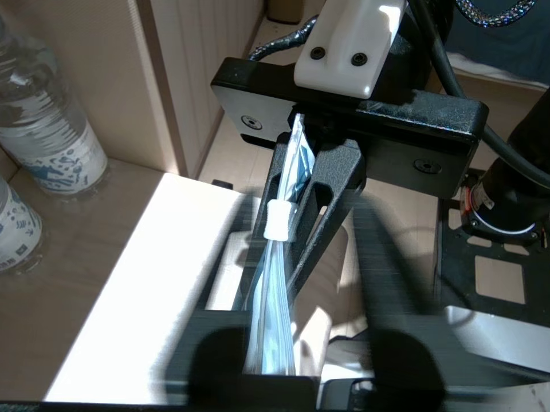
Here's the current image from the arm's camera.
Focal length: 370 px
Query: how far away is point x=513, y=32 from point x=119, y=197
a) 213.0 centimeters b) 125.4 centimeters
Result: b
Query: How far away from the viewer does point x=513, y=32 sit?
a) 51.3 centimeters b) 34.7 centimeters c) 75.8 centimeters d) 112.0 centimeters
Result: d
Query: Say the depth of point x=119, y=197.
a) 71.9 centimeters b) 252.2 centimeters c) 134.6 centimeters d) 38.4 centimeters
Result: d
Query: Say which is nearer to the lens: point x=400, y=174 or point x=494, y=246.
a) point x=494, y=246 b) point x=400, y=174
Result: b
